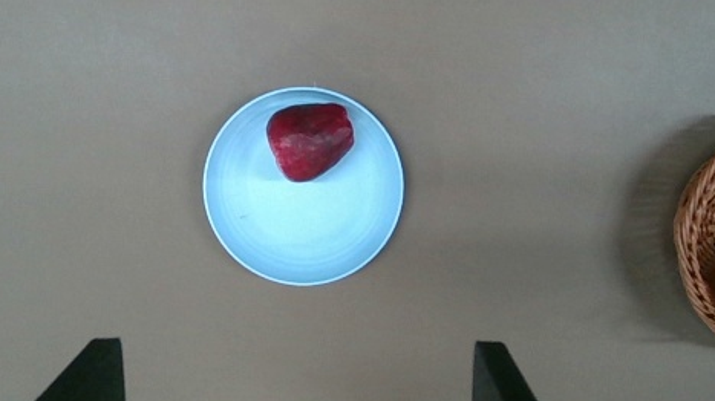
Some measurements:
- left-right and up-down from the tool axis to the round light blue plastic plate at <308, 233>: 1.8 centimetres to the left and 6.0 centimetres down
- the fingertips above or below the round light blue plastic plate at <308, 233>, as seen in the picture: below
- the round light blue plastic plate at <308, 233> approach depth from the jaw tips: 44.0 centimetres
